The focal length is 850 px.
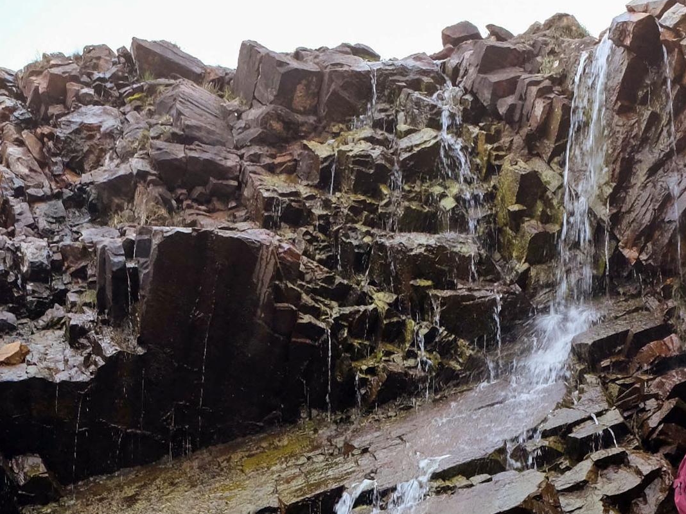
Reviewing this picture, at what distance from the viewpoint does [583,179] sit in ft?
43.5

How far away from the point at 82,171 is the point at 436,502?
396 inches

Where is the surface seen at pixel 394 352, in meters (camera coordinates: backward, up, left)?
(-12.06, -1.35, -0.71)

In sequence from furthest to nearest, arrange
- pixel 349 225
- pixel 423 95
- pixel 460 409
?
1. pixel 423 95
2. pixel 349 225
3. pixel 460 409

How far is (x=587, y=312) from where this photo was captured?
1240cm

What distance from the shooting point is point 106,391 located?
11.0 metres

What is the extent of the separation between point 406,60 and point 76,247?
7.89 m

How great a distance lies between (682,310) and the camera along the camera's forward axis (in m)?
11.7

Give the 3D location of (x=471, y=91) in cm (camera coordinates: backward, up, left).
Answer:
(-1582, 305, -233)

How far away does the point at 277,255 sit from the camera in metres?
11.5

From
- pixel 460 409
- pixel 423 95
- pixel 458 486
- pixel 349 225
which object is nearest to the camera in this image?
pixel 458 486

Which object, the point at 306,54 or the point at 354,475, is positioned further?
the point at 306,54

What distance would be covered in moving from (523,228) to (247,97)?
20.3 feet

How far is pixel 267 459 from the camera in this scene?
10751mm

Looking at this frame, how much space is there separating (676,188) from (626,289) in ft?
5.23

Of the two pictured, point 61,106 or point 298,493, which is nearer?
point 298,493

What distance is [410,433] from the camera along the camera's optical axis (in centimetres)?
1064

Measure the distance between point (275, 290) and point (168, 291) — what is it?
1444 millimetres

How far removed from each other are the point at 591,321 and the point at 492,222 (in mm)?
2421

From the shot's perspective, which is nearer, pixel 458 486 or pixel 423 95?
pixel 458 486

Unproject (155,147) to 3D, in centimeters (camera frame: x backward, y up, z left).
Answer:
(-1433, 189, 323)

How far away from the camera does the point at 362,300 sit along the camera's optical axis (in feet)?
40.1

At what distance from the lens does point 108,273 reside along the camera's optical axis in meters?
11.7
